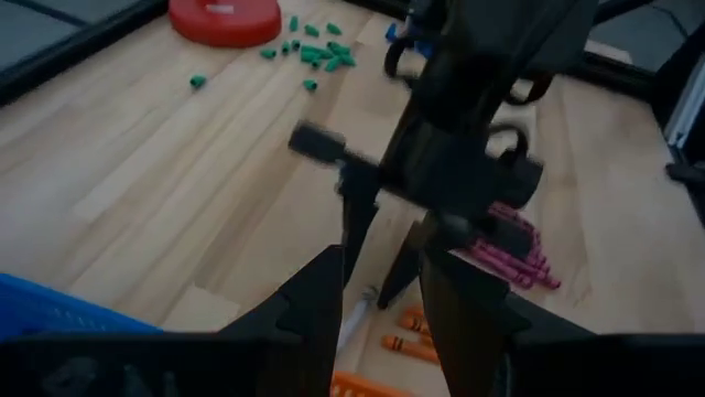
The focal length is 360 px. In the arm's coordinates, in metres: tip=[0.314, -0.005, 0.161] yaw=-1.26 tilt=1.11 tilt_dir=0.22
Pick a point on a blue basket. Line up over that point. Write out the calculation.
Blue basket: pixel (38, 309)
Where the gripper would land: below the image
Error right in the image ~ -0.167 m
Error up in the image ~ 0.029 m
Image right, in the arm's axes = (cos(yaw), sin(yaw)) = (cos(-1.26), sin(-1.26)) = (0.306, -0.952)
Image up, in the arm's axes = (-sin(yaw), cos(yaw)) = (0.952, 0.306)
Move = error right * image right + error up * image up = -0.167 * (0.306, -0.952) + 0.029 * (0.952, 0.306) = (-0.023, 0.168) m
Goal = tip + move = (0.314, -0.005) + (-0.023, 0.168) = (0.291, 0.163) m
Length of the move = sqrt((-0.023)**2 + 0.168**2) = 0.170 m
Already lined up (within 0.02 m)? 0.170 >= 0.02, so no
